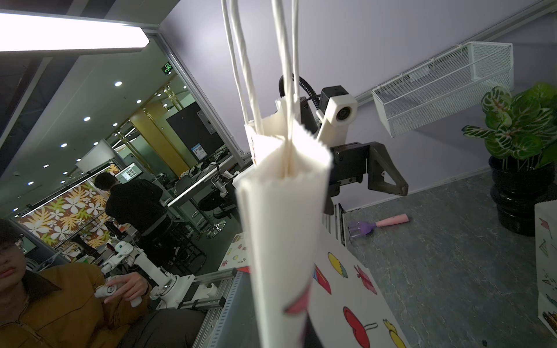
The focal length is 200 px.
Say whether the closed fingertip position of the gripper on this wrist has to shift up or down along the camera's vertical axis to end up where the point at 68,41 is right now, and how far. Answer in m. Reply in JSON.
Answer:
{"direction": "up", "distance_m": 0.315}

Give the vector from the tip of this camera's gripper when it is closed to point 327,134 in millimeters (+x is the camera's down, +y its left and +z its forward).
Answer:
(-94, -64, 169)

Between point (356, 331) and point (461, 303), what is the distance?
1.691ft

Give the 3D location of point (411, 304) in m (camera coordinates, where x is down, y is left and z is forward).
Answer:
(0.309, -0.320, 0.475)

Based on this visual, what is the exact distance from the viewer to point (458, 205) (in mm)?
600

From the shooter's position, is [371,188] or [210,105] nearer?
[371,188]

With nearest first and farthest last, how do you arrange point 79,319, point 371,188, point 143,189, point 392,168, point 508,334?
point 392,168
point 371,188
point 508,334
point 79,319
point 143,189

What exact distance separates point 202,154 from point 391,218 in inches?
32.78

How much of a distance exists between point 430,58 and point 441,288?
585 mm

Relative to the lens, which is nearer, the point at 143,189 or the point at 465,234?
the point at 465,234

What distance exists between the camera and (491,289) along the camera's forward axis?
0.42m

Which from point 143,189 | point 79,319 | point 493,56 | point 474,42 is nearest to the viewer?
point 493,56

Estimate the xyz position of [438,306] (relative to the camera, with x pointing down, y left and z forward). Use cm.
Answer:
(29.4, -36.3, 44.7)

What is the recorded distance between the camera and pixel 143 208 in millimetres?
2289

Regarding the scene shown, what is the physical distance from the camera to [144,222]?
229.4 cm

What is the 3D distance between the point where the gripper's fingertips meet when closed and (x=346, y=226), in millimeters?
748

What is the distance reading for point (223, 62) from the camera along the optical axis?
69.8 cm

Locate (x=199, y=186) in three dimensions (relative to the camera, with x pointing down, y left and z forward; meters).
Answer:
(0.077, 0.389, 0.943)

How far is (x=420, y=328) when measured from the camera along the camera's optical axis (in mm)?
433

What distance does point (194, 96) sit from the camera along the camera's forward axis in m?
0.75

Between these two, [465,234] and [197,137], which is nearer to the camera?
[465,234]

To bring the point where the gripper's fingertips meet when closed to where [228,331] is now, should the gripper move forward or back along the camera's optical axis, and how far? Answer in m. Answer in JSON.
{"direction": "back", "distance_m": 0.035}

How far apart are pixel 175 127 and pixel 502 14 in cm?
111.3

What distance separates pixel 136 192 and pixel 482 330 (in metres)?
2.82

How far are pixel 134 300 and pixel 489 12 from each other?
146.1 cm

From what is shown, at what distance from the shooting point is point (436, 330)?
41.8 centimetres

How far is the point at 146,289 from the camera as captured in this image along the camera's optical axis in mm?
815
